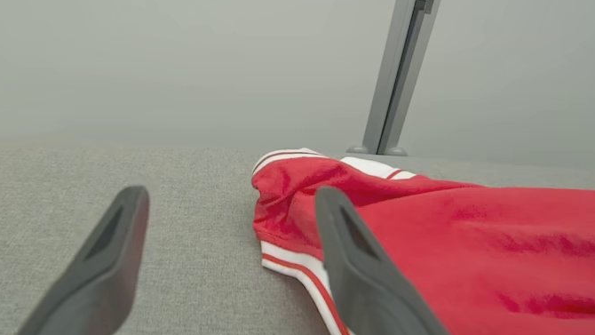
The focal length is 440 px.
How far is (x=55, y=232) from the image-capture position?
0.29 m

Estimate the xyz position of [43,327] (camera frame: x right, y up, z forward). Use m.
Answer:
(-0.038, -0.024, 0.061)

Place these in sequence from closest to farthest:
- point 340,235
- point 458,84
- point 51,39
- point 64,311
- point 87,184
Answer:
point 64,311
point 340,235
point 87,184
point 51,39
point 458,84

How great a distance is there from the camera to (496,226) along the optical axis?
0.30 m

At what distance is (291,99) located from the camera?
737 millimetres

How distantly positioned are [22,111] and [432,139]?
0.72 m

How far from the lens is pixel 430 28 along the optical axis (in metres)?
0.71

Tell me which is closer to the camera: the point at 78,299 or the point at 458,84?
the point at 78,299

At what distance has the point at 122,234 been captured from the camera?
8.1 centimetres

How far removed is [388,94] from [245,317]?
584 millimetres

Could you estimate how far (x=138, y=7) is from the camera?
639 mm

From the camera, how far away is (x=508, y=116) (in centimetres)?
80.1

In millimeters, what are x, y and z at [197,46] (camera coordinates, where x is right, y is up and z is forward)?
(-159, 192, 677)

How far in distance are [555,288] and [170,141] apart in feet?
2.05

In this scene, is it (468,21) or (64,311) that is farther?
(468,21)

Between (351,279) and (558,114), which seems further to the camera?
(558,114)

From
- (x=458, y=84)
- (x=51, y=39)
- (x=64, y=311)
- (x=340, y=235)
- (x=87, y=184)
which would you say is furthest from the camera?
(x=458, y=84)

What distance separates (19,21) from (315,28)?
464 mm

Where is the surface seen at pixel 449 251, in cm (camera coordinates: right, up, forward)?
(9.4, -5.3, 28.3)

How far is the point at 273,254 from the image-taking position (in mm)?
281

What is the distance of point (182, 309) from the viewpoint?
0.24m

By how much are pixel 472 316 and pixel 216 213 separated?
0.616ft

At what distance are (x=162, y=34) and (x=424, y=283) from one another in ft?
1.87
